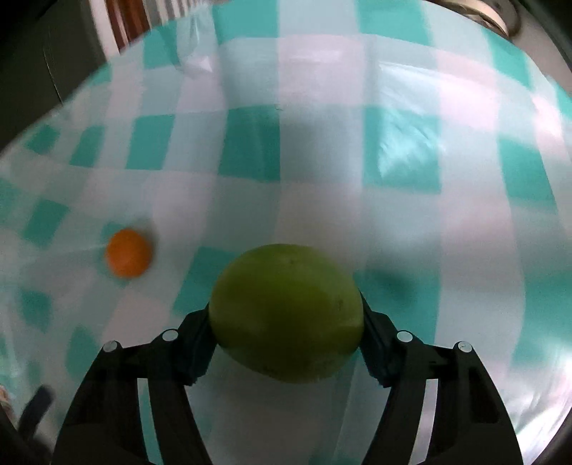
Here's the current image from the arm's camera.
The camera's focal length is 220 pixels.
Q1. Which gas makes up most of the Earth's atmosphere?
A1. Nitrogen makes up most of the Earth's atmosphere.

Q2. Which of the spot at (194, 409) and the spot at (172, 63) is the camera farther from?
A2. The spot at (172, 63) is more distant.

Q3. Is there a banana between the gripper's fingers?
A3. No, there is no banana between the gripper's fingers.

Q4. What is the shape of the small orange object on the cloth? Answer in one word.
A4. Round

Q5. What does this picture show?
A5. A black gripper holds a round green fruit above a green and white checked cloth, with a small orange object lying to the left.

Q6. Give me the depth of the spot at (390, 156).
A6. About 13.5cm from the camera.

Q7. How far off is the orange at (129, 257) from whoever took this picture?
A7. Somewhere near 13.5cm.

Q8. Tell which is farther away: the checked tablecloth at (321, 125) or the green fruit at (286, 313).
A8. Farther: the checked tablecloth

